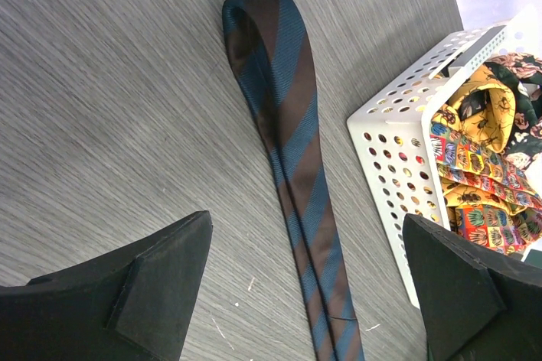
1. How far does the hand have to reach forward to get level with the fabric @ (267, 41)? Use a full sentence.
Depth-wise, along the approach, the fabric @ (267, 41) lies in front of the fingers by 9.7 centimetres.
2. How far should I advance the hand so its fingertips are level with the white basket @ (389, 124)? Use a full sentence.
The remaining forward travel before the fingers are even with the white basket is 10.7 centimetres.
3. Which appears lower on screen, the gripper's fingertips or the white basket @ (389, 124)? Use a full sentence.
In the picture, the gripper's fingertips appear lower than the white basket @ (389, 124).
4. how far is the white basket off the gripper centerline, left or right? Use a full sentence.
The off-center distance of the white basket from the gripper centerline is 6.1 centimetres to the right.
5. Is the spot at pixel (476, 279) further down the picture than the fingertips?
Yes.
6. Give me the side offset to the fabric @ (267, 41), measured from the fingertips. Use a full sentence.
In the left-right direction, the fabric @ (267, 41) is displaced from the claw by 2.1 centimetres to the left.
